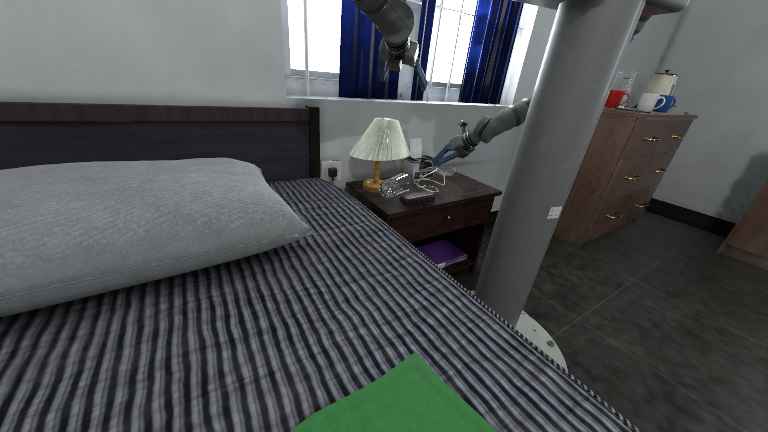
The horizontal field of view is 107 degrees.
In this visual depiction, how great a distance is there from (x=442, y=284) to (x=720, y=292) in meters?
1.91

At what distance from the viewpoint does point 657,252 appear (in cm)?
184.0

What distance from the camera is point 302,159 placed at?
3.357 ft

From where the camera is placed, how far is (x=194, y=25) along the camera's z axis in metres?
0.76

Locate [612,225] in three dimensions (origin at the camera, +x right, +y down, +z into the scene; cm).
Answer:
(151.8, 6.3, 192.2)

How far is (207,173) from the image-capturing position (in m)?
0.60

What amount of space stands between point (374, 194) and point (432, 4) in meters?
0.76

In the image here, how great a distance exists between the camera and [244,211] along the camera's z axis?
1.691 feet

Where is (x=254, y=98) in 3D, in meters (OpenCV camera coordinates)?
(-0.405, -0.367, 0.904)

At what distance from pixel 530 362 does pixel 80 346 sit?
61.2 cm

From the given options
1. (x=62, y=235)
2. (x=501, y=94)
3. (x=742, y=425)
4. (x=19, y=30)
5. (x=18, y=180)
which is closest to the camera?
(x=62, y=235)

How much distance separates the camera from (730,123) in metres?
2.03

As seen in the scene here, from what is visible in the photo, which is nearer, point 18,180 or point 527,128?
point 18,180

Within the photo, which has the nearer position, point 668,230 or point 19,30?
point 19,30

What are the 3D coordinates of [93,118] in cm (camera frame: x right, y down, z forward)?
(-69.8, -23.4, 69.5)

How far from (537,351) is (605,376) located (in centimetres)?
84.2

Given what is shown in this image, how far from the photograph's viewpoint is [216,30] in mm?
788

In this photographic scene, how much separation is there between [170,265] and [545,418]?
0.56 m

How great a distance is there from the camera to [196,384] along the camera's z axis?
0.35m

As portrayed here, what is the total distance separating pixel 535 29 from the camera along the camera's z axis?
1420 mm

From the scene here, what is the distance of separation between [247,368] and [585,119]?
775mm

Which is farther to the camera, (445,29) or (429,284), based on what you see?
(445,29)

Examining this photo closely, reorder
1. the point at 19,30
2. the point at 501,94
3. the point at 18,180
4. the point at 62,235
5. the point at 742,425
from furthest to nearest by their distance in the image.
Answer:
the point at 501,94 > the point at 742,425 > the point at 19,30 > the point at 18,180 > the point at 62,235
